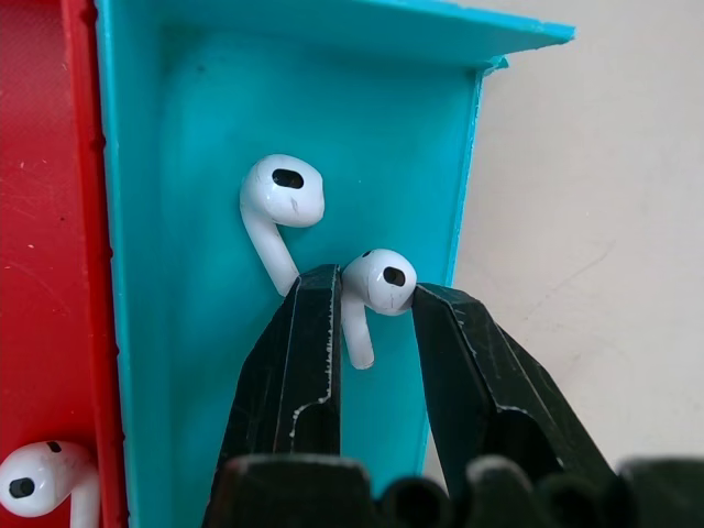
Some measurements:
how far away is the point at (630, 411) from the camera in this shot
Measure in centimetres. Around 14.2 cm
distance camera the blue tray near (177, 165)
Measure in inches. Around 3.5 in
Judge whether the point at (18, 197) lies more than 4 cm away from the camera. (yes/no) Yes
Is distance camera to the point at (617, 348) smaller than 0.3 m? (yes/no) Yes
